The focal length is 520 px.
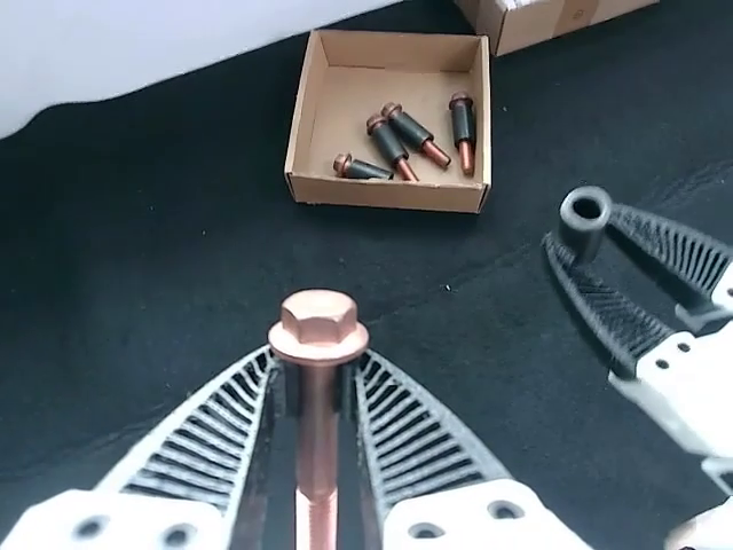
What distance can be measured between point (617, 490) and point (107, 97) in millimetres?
563

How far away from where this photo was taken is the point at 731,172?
0.458 m

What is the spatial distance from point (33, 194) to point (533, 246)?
453 mm

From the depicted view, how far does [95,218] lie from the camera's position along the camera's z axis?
0.471 m

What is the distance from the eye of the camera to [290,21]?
543 mm

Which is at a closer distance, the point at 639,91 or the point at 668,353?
the point at 668,353

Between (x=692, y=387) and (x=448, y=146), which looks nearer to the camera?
(x=692, y=387)

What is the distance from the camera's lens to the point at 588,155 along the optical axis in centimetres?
47.4

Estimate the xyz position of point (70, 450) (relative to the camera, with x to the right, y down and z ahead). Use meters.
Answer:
(-0.208, 0.133, 0.383)

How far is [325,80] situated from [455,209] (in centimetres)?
20.0

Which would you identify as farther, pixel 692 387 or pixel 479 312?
pixel 479 312

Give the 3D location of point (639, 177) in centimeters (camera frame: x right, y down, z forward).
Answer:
(25.1, -8.1, 46.1)

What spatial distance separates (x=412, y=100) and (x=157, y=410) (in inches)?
14.45

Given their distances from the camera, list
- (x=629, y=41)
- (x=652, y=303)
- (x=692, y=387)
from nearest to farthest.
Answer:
1. (x=692, y=387)
2. (x=652, y=303)
3. (x=629, y=41)

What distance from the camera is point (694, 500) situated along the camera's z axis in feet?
1.154

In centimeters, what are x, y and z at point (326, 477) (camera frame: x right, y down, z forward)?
(-0.7, 5.5, 13.9)

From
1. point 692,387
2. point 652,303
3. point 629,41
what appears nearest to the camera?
point 692,387

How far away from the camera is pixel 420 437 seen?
9.3cm

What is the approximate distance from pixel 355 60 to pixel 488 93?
0.144 m

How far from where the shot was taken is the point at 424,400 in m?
0.101

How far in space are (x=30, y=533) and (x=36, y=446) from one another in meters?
0.385

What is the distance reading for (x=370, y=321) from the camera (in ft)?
1.367

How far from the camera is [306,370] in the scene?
117mm
